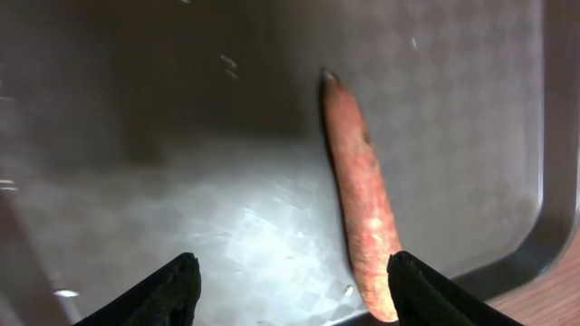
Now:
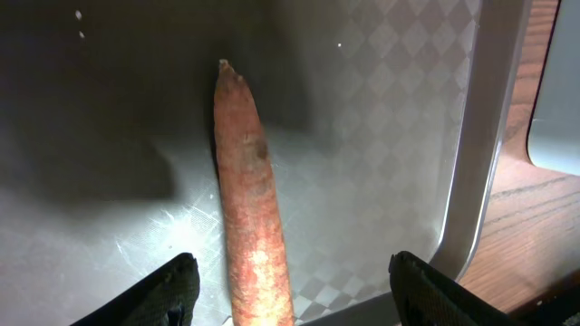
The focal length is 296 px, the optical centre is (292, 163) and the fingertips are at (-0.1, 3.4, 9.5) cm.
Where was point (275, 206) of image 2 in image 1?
[381, 181]
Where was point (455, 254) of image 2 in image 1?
[560, 221]
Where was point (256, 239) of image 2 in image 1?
[371, 208]
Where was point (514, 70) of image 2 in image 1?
out of view
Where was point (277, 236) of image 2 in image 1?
[387, 206]
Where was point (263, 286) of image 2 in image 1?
[381, 248]
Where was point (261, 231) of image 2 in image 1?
[375, 201]
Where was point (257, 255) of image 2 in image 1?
[374, 222]
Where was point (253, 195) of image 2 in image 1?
[365, 172]
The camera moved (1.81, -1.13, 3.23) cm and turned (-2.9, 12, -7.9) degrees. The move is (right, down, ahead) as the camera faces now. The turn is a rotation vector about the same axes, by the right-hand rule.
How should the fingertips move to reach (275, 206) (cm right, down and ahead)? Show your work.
Match in image 1: (381, 181)
Lens distortion: small
With the camera's turn undone = (381, 181) rotated by (2.9, -12, 7.9) degrees = (314, 173)
Shift in x = 314 - 275 = 39 px
Pixels from centre = 314 - 292 = 22 px
Depth = (focal length * move right - pixels from centre * move ahead) / shift = (296 * 1.81 - 22 * 3.23) / 39 = (535.76 - 71.06) / 39 = 464.7 / 39 = 11.9 cm
Right of the camera = (x - centre x) * depth / focal length = (275 - 292) * 11.9 / 296 = -0.7 cm
Down from the camera = (y - centre y) * depth / focal length = (206 - 163) * 11.9 / 296 = 1.7 cm
Offset = (right, down, depth) - fingertips = (-0.7, 1.7, 11.9) - (-0.1, 3.4, 9.5) = (-0.6, -1.7, 2.4) cm
Between the fingers? no
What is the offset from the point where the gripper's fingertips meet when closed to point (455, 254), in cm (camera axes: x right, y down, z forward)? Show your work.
Match in image 1: (560, 221)
Lens distortion: small
With the camera's turn undone = (560, 221) rotated by (2.9, -12, 7.9) degrees = (455, 226)
Shift in y = 226 - 254 = -28 px
Pixels from centre = 226 - 163 = 63 px
Depth = (focal length * move down - pixels from centre * move ahead) / shift = (296 * (-1.13) - 63 * 3.23) / (-28) = (-334.48 - 203.49) / (-28) = -537.97 / (-28) = 19.2 cm
Right of the camera: about 10.7 cm
Down from the camera: about 6.0 cm
Offset = (right, down, depth) - fingertips = (10.7, 6.0, 19.2) - (-0.1, 3.4, 9.5) = (10.8, 2.6, 9.7) cm
Between the fingers? no
